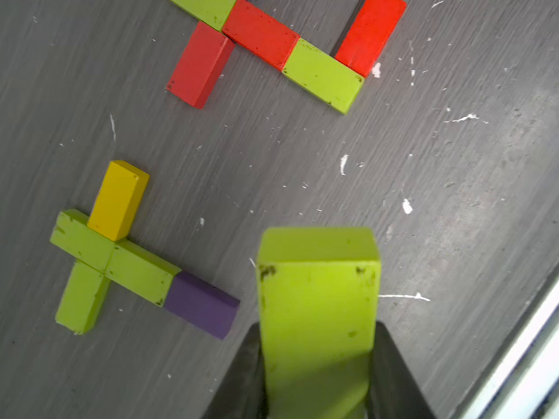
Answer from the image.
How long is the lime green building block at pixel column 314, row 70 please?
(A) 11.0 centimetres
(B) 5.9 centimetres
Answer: B
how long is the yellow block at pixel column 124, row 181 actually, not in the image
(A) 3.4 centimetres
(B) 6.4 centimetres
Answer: B
